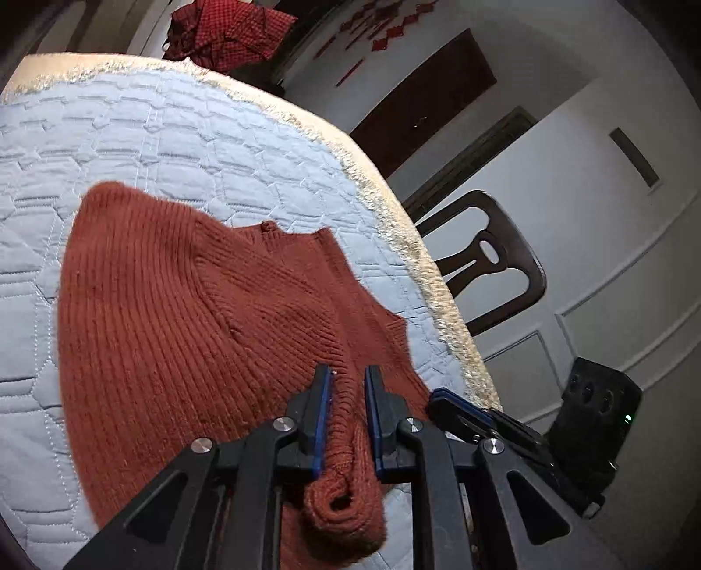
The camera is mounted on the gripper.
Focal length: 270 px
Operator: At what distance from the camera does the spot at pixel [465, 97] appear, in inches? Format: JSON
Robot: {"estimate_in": 80.3}
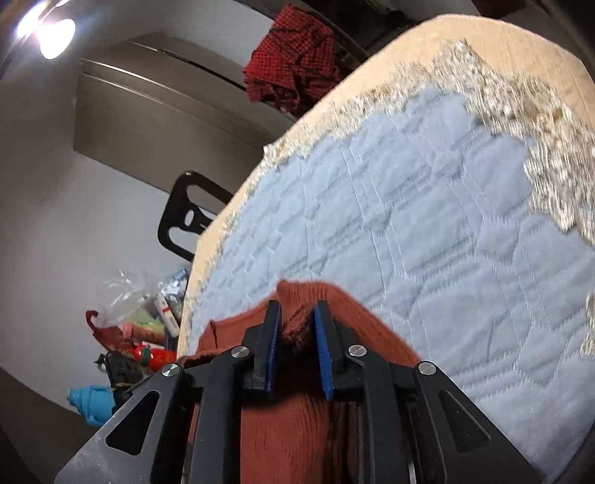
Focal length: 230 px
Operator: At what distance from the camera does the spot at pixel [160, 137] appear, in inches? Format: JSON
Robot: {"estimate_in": 34.6}
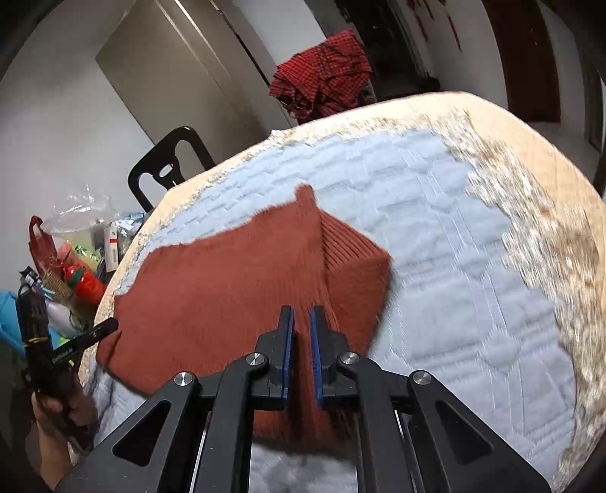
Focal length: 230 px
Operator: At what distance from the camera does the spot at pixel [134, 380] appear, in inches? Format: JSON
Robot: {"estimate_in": 6.3}
